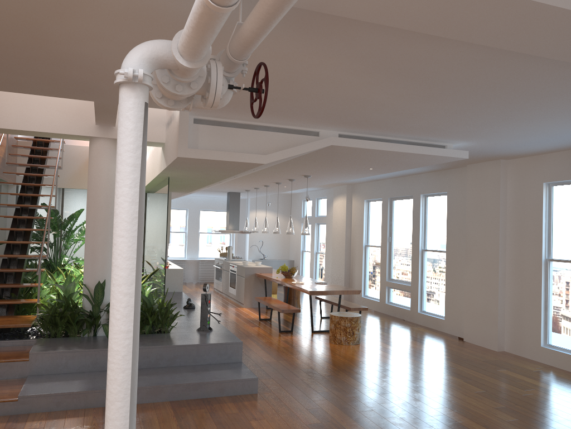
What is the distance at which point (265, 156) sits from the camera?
501cm

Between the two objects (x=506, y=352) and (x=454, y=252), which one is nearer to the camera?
(x=506, y=352)

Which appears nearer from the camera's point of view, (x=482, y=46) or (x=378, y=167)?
(x=482, y=46)

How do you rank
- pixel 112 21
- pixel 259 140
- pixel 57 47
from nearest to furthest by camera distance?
pixel 112 21 < pixel 57 47 < pixel 259 140

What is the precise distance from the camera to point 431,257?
8727mm

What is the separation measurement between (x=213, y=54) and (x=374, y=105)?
5.48ft

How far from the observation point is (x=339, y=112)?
180 inches

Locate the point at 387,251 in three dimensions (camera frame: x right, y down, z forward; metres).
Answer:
(2.06, 0.75, 9.96)

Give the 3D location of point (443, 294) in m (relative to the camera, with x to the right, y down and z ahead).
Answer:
(2.68, 1.35, 8.40)

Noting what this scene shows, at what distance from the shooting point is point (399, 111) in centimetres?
447

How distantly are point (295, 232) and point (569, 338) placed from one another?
9.22 m

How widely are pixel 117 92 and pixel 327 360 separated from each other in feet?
13.1

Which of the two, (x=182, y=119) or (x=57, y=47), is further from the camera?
(x=182, y=119)

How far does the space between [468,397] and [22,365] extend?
432cm

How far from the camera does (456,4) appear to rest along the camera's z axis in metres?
2.21

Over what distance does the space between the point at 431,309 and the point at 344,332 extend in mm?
2370

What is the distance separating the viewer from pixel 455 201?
26.5ft

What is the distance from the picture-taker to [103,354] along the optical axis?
16.1 feet

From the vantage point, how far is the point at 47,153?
327 inches

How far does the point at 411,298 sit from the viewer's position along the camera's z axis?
9116mm

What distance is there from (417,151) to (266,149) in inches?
70.3

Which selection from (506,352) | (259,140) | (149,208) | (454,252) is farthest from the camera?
(149,208)

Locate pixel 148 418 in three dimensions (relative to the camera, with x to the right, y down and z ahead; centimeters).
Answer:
(-114, 170, 412)
